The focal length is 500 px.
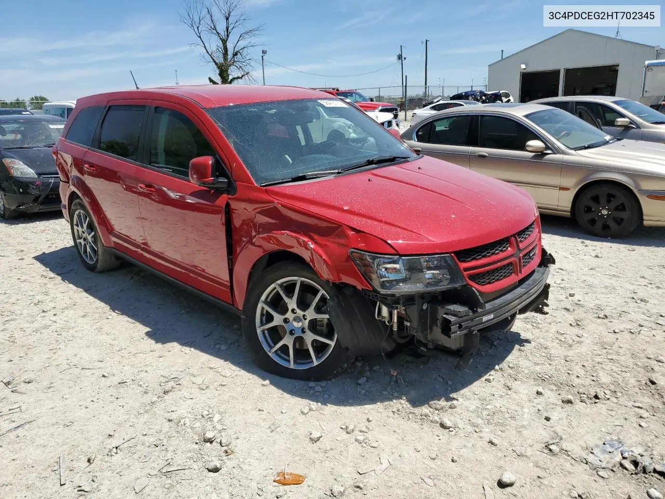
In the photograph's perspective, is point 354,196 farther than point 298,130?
No

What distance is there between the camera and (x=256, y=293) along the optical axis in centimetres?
324

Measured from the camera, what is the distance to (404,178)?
11.3 feet

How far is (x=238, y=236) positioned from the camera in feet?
11.0

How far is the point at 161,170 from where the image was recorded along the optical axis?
3.94 meters

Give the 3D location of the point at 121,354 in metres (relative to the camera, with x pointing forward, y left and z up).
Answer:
(3.79, 1.60, -0.79)

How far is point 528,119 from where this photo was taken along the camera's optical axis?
22.6 ft

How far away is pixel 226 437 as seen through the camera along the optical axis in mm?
2797

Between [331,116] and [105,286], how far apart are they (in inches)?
116

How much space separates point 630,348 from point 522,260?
117 cm

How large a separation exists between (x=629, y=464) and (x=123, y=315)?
3.92m

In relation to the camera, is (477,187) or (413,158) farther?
(413,158)

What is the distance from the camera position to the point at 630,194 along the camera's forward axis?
6.02m

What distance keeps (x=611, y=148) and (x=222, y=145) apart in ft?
17.9

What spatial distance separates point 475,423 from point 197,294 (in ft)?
7.30

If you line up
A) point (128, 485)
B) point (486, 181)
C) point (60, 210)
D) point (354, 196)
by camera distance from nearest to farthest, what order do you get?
point (128, 485), point (354, 196), point (486, 181), point (60, 210)

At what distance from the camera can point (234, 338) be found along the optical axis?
12.9ft

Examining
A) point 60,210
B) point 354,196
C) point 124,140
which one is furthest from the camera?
point 60,210

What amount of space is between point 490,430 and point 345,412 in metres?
0.82

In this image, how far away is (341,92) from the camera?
2180 centimetres

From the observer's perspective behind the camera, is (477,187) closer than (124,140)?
Yes

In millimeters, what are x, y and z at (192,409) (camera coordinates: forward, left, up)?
(3057, 855, -979)

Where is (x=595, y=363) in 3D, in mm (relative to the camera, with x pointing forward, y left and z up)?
(3373, -1774, -769)
